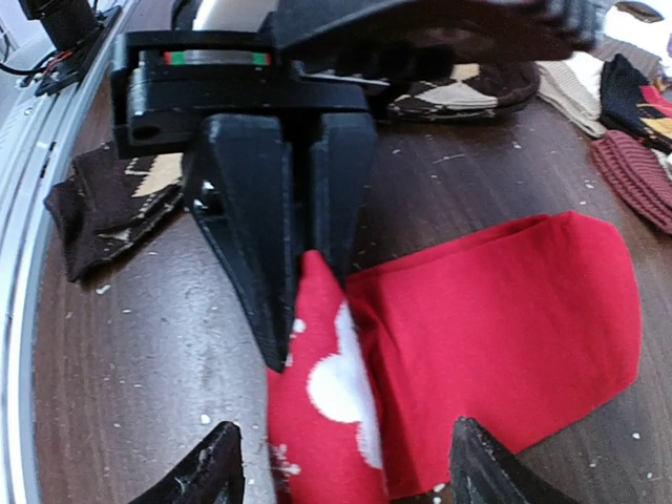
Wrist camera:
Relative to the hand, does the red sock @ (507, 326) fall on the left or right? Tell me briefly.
Right, judging by the image.
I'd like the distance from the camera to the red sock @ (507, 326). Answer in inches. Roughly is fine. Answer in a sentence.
The depth is 5 inches.
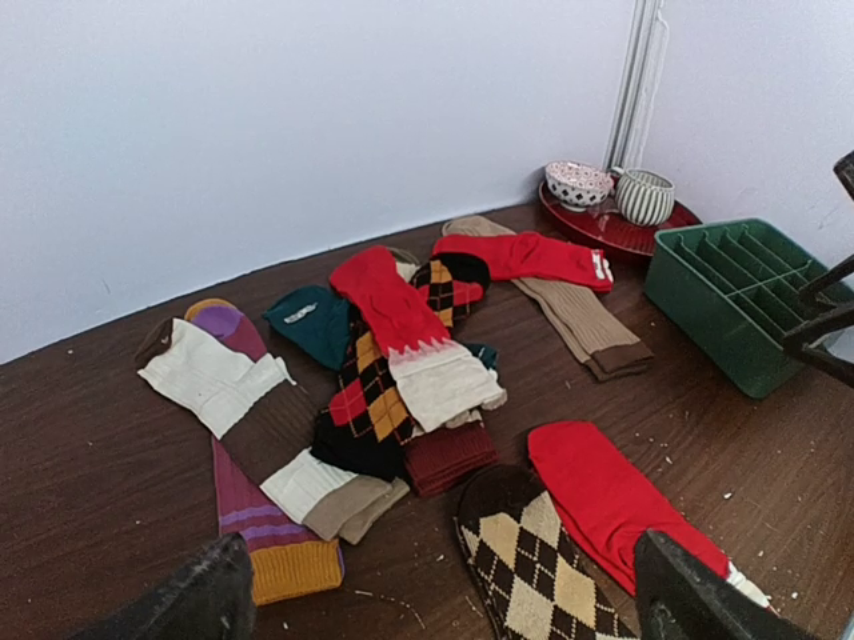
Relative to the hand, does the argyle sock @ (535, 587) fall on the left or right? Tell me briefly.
Right, judging by the image.
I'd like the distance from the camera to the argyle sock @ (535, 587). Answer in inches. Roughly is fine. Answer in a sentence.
The depth is 11 inches.
